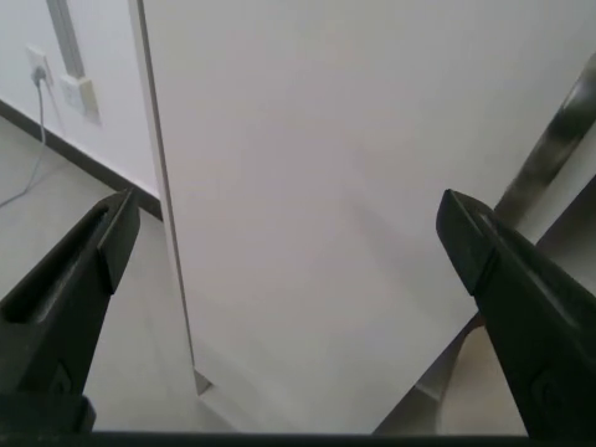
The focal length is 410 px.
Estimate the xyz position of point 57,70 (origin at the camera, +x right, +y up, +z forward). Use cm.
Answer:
(-59.1, 37.8, 94.1)

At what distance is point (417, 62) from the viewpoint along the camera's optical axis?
0.204m

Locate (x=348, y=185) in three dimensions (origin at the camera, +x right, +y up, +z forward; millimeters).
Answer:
(32, 25, 269)

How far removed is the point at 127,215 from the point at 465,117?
0.169 m

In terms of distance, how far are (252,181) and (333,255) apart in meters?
0.085

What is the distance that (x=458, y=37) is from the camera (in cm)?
18.9

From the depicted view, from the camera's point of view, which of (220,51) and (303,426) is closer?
(220,51)

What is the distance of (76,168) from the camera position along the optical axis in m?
1.147

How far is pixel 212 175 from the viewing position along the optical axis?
33.7cm

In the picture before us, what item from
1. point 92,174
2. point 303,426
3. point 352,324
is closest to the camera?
point 352,324

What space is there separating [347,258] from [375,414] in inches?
8.03

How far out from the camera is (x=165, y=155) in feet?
1.168

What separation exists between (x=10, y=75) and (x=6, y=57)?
5.5 cm

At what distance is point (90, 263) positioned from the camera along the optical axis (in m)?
0.093

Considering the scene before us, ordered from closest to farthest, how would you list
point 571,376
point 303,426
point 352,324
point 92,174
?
point 571,376, point 352,324, point 303,426, point 92,174

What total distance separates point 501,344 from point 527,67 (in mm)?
136

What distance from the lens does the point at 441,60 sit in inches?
7.80

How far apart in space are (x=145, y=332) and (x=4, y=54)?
34.56 inches

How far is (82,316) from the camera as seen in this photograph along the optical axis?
3.46 inches

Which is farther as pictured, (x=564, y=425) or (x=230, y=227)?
(x=230, y=227)

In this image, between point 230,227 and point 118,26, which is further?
point 118,26

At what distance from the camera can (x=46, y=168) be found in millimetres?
1138

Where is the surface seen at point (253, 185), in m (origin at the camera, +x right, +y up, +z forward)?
(-0.035, 0.030, 0.317)
